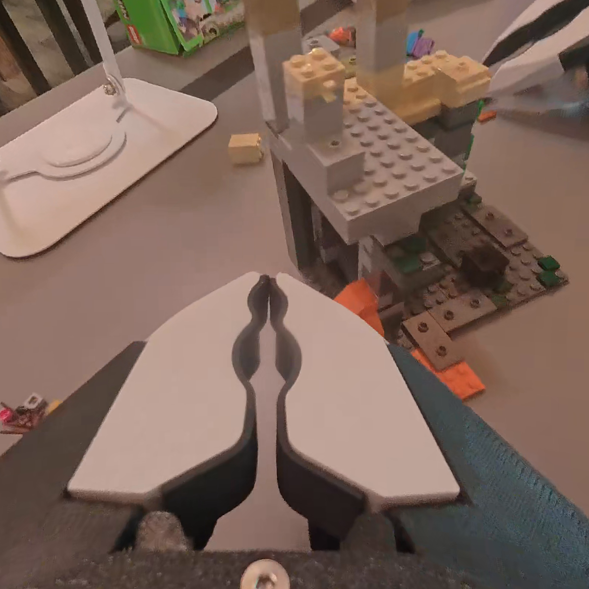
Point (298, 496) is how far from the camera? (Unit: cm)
7.1 cm.
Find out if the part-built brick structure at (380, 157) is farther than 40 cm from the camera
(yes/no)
no
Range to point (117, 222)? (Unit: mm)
Roughly 306 mm.
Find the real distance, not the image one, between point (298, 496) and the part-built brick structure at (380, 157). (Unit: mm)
My estimate is 134 mm.
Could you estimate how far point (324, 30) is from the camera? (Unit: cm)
I'd estimate 46.3 cm.
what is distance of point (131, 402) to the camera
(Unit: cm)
Around 7.6 cm.
